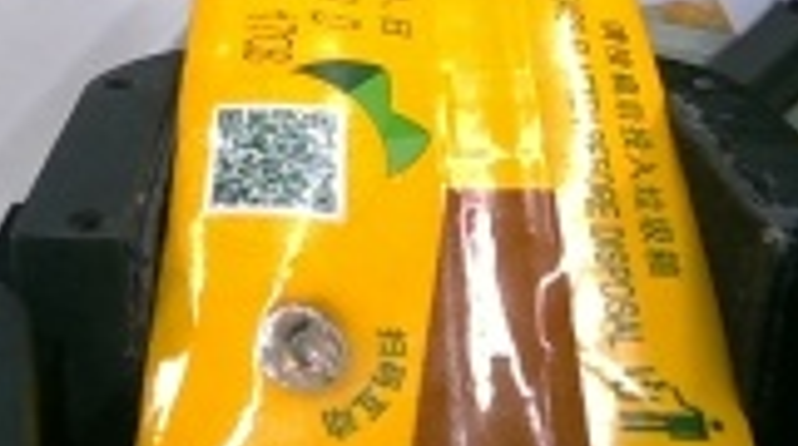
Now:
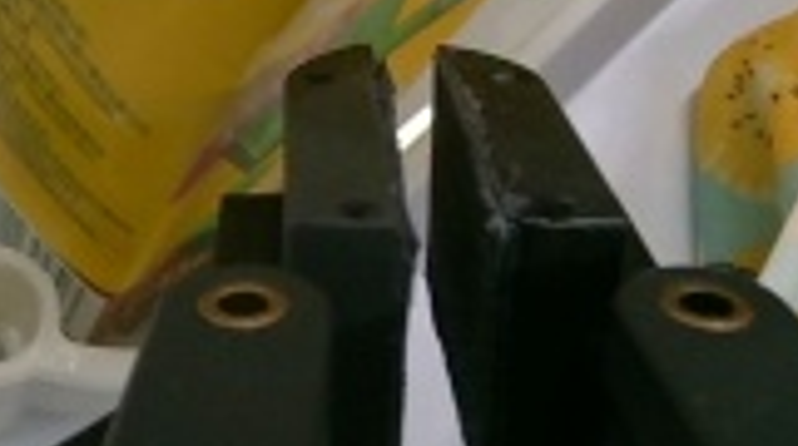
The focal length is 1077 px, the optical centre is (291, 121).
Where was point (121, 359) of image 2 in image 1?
out of view
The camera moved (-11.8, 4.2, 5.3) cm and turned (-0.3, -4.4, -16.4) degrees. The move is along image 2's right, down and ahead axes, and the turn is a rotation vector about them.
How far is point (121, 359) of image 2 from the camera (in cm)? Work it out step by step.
Match in image 1: out of view, so can't triangulate
Estimated depth ≈ 12.7 cm
